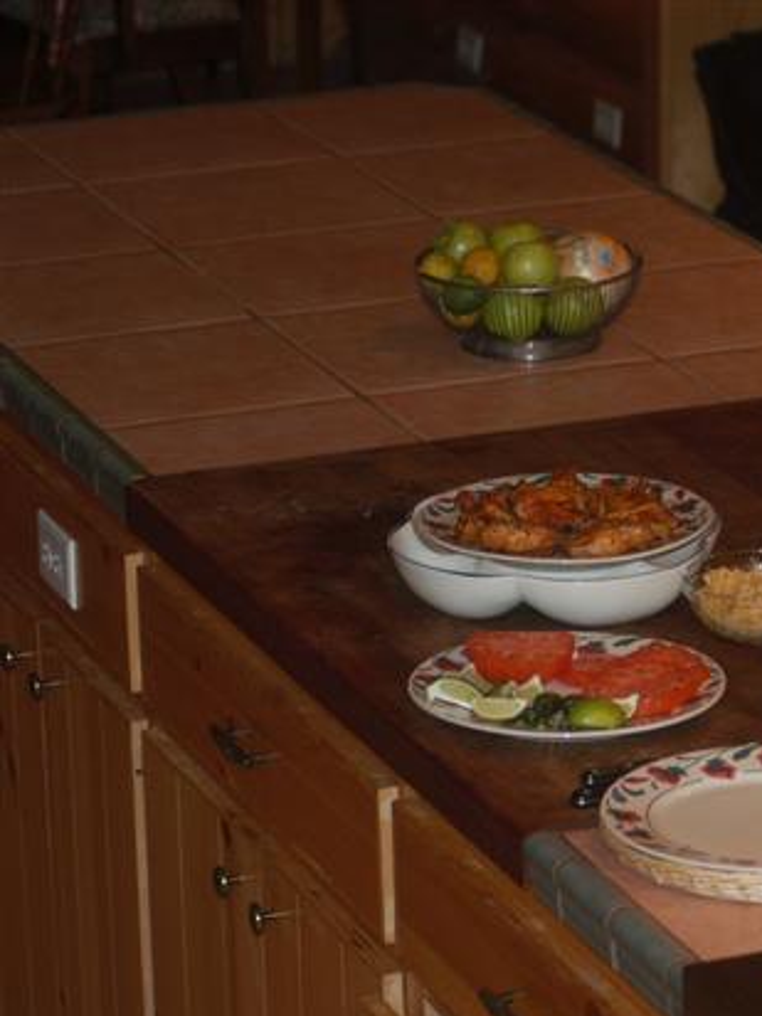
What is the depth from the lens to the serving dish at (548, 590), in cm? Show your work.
Opposite edges: (395, 567), (688, 583)
True span across the line of sight ≈ 25.0 cm
Apparent span = √((688 − 395)² + (583 − 567)²) = 293 px
Focal length ≈ 4590 px
Depth = focal length × true span / apparent span = 4590 × 25.0 / 293 = 391.6 cm
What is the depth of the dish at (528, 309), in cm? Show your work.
Opposite edges: (416, 258), (637, 285)
True span across the line of sight ≈ 22.7 cm
Apparent span = √((637 − 416)² + (285 − 258)²) = 223 px
Depth = focal length × true span / apparent span = 4590 × 22.7 / 223 = 467.2 cm
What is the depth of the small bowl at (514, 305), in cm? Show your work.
Opposite edges: (416, 277), (639, 277)
True span across the line of sight ≈ 22.7 cm
Apparent span = 639 − 416 = 223 px
Depth = focal length × true span / apparent span = 4590 × 22.7 / 223 = 467.2 cm
